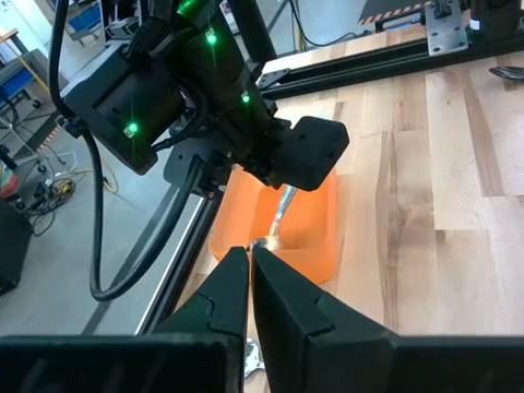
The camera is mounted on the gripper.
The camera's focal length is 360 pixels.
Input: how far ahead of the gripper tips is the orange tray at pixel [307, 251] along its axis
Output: I'd say 194 mm.
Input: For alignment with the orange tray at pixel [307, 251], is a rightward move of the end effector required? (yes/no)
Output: yes
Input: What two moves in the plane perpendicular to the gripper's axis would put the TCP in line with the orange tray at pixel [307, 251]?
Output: Move 72 mm to the right and 101 mm down.
